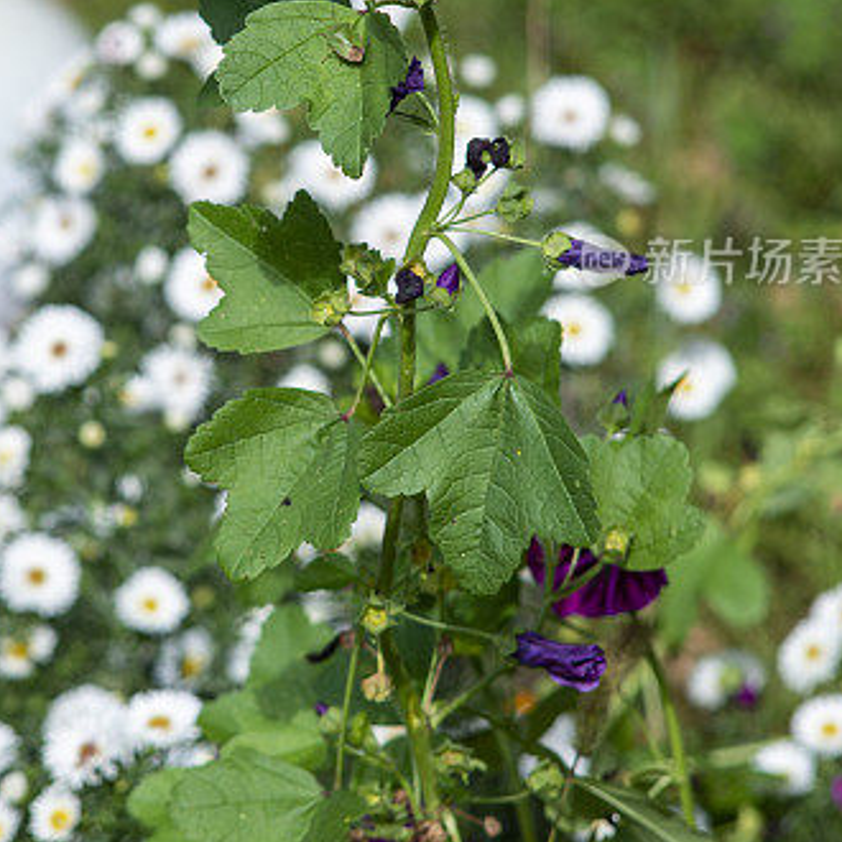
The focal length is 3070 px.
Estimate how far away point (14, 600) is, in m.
1.267
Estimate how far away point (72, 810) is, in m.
1.167
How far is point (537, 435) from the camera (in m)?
0.922
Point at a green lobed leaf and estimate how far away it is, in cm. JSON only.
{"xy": [483, 470], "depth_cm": 92.3}
